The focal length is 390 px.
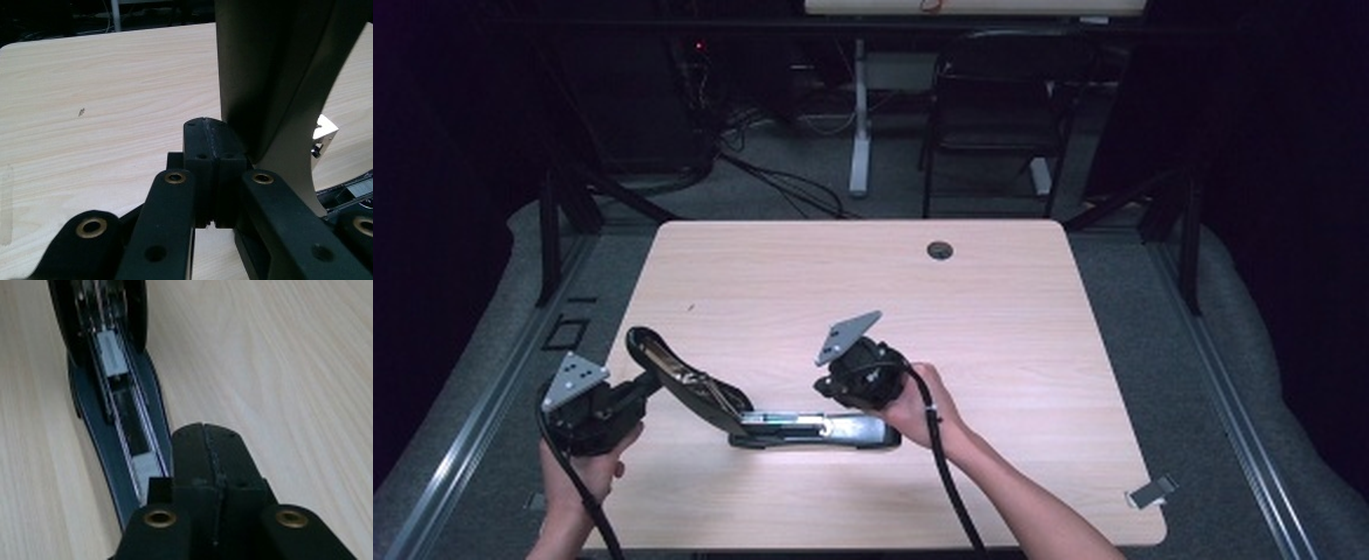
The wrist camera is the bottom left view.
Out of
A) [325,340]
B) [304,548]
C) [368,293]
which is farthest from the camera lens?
[368,293]

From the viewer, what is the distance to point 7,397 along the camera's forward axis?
24.0 centimetres

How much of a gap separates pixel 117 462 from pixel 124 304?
86mm

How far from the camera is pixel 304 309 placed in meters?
0.295

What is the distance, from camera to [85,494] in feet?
0.711

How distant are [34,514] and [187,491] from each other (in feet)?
0.513

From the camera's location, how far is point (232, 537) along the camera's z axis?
0.082m

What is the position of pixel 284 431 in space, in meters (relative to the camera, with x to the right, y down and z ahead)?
(0.061, 0.008, 0.247)

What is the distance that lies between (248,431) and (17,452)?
0.459 ft

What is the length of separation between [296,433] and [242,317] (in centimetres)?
9.6

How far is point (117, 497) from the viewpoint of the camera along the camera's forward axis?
204 mm

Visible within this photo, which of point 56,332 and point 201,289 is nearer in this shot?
point 56,332

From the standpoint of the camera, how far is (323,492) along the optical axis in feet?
0.758

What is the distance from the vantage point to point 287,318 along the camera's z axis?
290 millimetres

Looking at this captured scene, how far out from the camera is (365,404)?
0.859ft

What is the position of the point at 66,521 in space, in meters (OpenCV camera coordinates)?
(-0.065, 0.056, 0.209)

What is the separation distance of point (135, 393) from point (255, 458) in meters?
0.085

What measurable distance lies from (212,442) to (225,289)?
21.5cm

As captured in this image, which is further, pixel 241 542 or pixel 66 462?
pixel 66 462

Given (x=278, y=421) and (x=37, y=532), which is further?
(x=278, y=421)

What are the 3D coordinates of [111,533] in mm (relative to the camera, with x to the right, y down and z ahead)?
(-41, 62, 208)

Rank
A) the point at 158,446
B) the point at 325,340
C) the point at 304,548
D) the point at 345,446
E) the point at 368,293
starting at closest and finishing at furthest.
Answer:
the point at 304,548 < the point at 158,446 < the point at 345,446 < the point at 325,340 < the point at 368,293

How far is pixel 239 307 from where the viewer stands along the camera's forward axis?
0.290 metres
